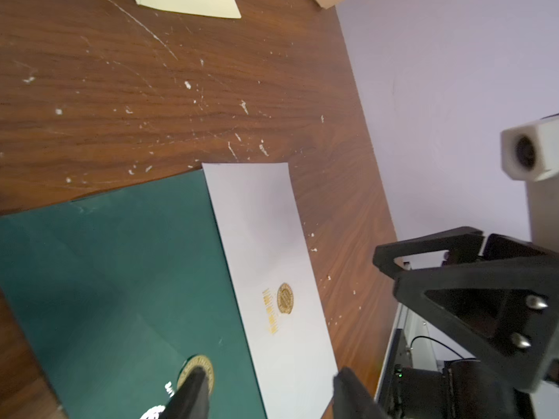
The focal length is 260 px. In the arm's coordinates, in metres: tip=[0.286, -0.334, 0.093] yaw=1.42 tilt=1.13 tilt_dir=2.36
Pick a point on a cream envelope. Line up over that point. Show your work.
Cream envelope: pixel (251, 194)
Where the gripper would land: (162, 359)
Offset right in the image ~ 0.058 m
Offset up in the image ~ 0.107 m
Image right, in the arm's axes = (cos(yaw), sin(yaw)) = (cos(1.42), sin(1.42)) = (0.150, 0.989)
Image up, in the arm's axes = (-sin(yaw), cos(yaw)) = (-0.989, 0.150)
Move = offset right * image right + offset up * image up = 0.058 * (0.150, 0.989) + 0.107 * (-0.989, 0.150) = (-0.097, 0.073) m
Goal = tip + move = (0.286, -0.334) + (-0.097, 0.073) = (0.189, -0.261) m
Length of the move = sqrt((-0.097)**2 + 0.073**2) = 0.121 m
Lined up to begin with (within 0.02 m)? 0.121 >= 0.02, so no
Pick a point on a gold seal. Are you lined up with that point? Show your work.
Gold seal: pixel (285, 299)
Where the gripper would land: (162, 359)
Offset right in the image ~ 0.107 m
Offset up in the image ~ 0.034 m
Image right, in the arm's axes = (cos(yaw), sin(yaw)) = (cos(1.42), sin(1.42)) = (0.150, 0.989)
Image up, in the arm's axes = (-sin(yaw), cos(yaw)) = (-0.989, 0.150)
Move = offset right * image right + offset up * image up = 0.107 * (0.150, 0.989) + 0.034 * (-0.989, 0.150) = (-0.018, 0.111) m
Goal = tip + move = (0.286, -0.334) + (-0.018, 0.111) = (0.268, -0.223) m
Length of the move = sqrt((-0.018)**2 + 0.111**2) = 0.112 m
Lined up (within 0.02 m)? 0.112 >= 0.02, so no
